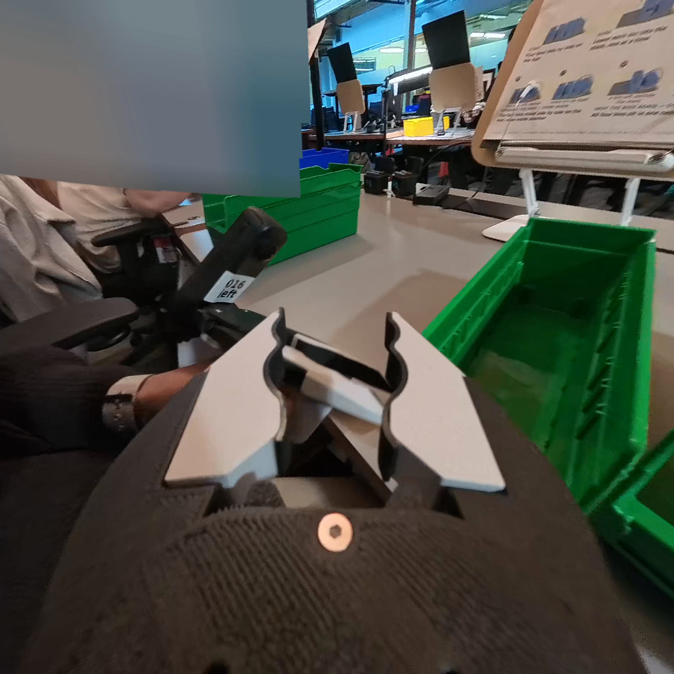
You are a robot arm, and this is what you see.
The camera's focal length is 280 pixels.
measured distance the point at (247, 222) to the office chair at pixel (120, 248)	94 centimetres
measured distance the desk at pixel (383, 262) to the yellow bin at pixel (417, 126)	228 centimetres
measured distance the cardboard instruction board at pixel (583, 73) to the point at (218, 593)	62 centimetres
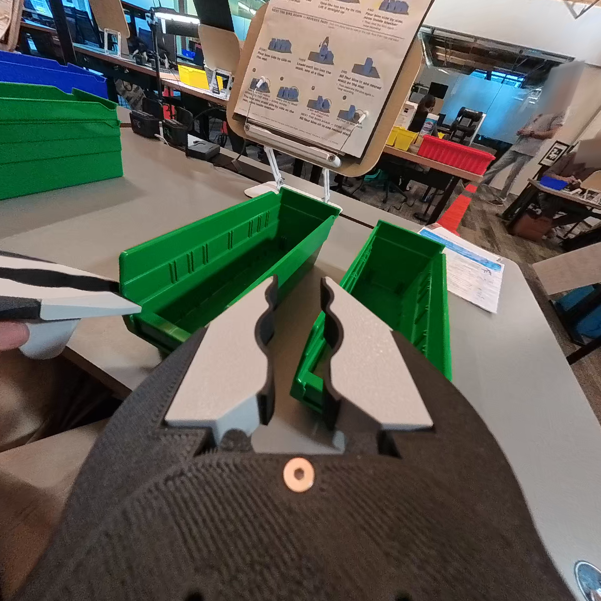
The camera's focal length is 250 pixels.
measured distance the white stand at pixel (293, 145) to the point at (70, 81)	73 centimetres
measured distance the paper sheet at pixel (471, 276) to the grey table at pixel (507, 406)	33 centimetres
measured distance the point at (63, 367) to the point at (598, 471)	65 centimetres
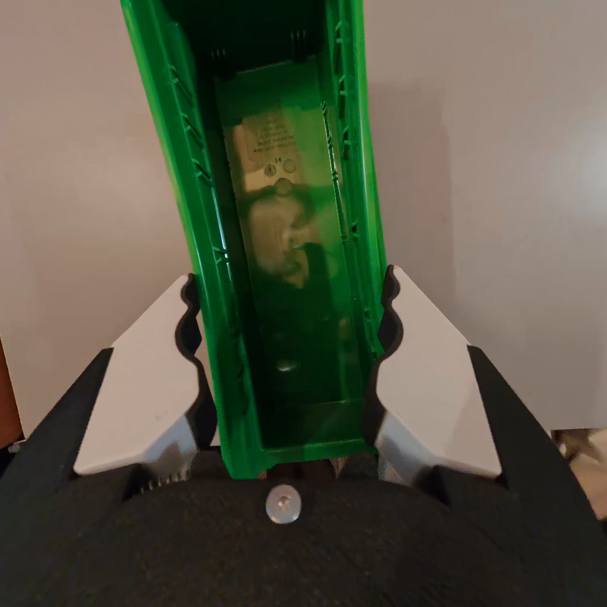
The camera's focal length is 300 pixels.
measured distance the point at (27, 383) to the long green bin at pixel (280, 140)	34 centimetres
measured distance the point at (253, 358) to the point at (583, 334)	28 centimetres
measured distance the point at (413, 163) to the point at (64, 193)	31 centimetres
